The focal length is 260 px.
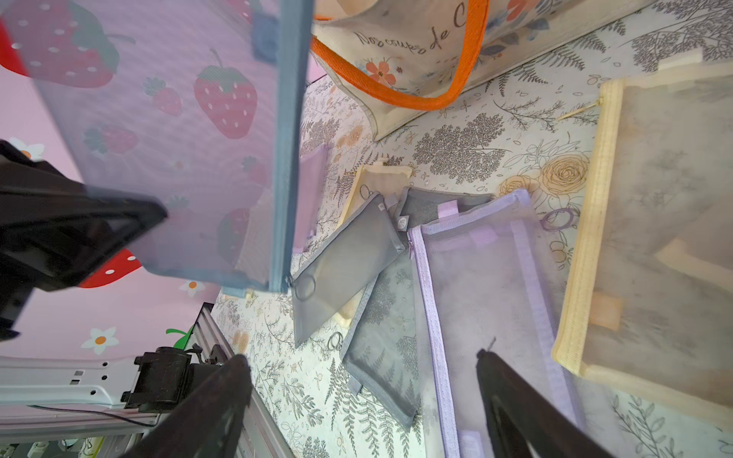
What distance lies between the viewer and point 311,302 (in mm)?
413

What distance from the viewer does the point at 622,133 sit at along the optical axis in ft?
0.698

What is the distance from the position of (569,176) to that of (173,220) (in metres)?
0.328

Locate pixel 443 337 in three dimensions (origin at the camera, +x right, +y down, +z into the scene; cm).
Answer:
(8.1, 10.6, 25.8)

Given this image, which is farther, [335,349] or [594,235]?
[335,349]

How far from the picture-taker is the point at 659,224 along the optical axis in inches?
6.97

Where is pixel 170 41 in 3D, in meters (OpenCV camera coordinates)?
(-0.095, -0.084, 0.126)

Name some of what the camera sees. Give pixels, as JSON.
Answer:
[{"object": "lilac mesh pouch", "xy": [487, 297]}, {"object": "grey mesh pouch", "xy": [345, 261]}, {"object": "cream mesh pouch", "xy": [654, 222]}]

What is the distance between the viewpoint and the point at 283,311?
1.535ft

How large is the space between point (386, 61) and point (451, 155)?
13.3 centimetres

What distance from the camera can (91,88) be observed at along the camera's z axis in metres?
0.134

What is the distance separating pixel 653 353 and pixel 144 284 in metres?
0.903

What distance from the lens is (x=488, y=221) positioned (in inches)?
10.07

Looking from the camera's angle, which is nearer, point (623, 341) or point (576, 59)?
point (623, 341)

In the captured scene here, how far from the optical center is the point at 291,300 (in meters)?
0.460

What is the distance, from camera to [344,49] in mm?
283

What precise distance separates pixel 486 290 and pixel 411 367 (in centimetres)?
10.7

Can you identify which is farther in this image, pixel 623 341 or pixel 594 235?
pixel 594 235
